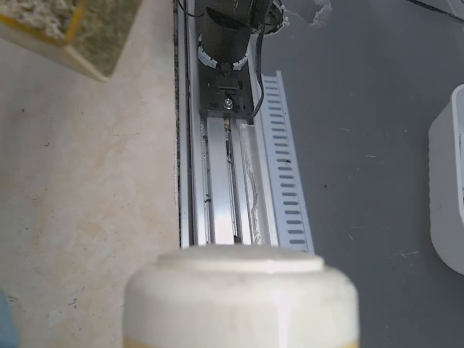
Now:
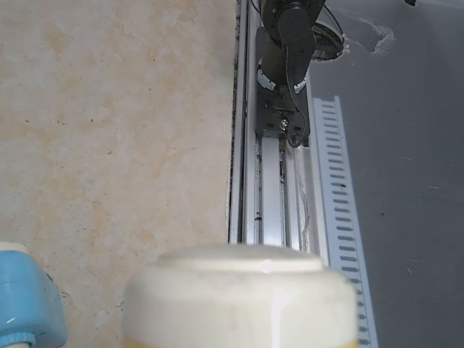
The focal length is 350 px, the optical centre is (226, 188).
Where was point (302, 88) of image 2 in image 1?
[244, 64]
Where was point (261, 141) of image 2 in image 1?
[206, 121]
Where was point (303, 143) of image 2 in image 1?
[248, 121]
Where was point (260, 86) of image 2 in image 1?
[201, 64]
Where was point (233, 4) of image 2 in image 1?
out of view
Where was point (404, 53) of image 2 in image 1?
[341, 24]
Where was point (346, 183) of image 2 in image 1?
[290, 158]
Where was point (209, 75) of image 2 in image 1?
[149, 54]
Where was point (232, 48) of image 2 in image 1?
[171, 24]
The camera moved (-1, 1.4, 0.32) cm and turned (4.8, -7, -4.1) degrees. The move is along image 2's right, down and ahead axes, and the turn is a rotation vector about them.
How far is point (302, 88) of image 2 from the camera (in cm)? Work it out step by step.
Same point in image 1: (244, 64)
Lens distortion: small, but non-square pixels can throw off triangulation
Estimated depth: about 48.1 cm
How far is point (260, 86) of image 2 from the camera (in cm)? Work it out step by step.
Same point in image 1: (201, 64)
Lens distortion: small, but non-square pixels can throw off triangulation
Estimated depth: about 47.0 cm
